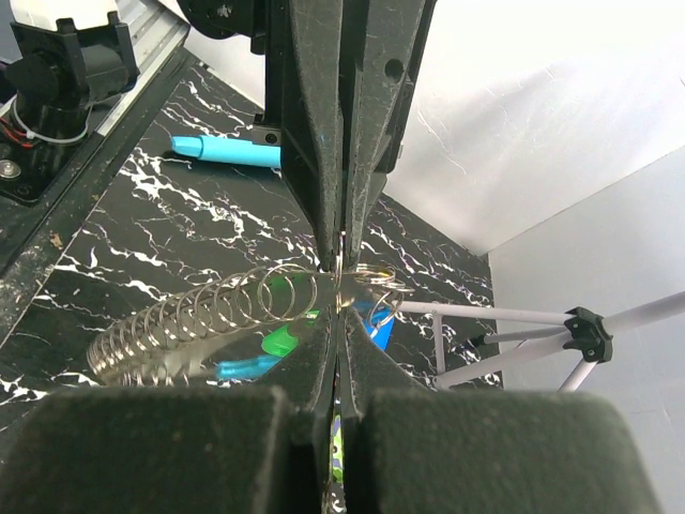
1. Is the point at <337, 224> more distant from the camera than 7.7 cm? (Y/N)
Y
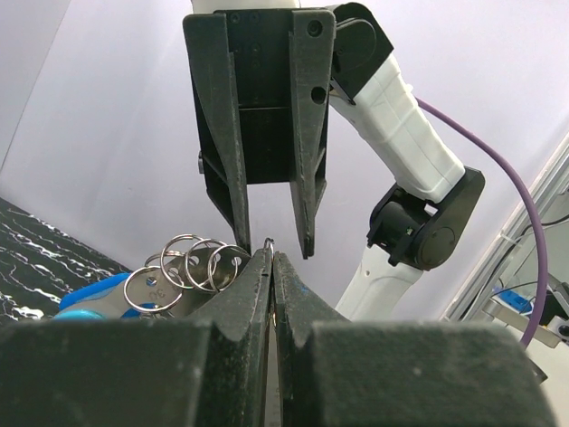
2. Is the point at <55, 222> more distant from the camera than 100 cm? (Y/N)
N
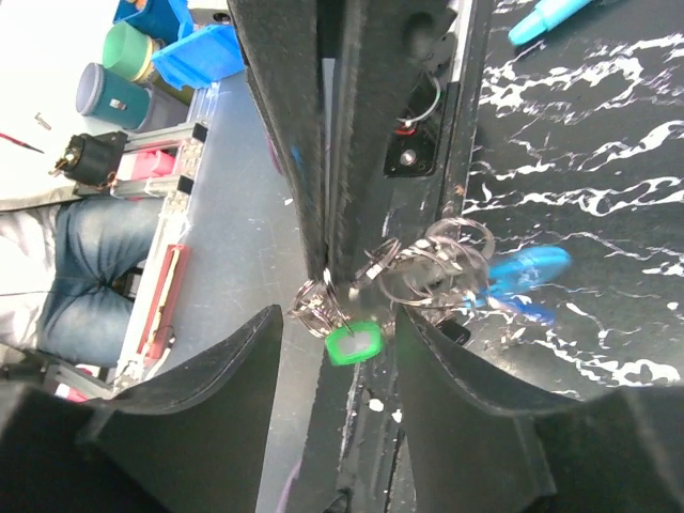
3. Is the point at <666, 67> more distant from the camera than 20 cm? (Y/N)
Y
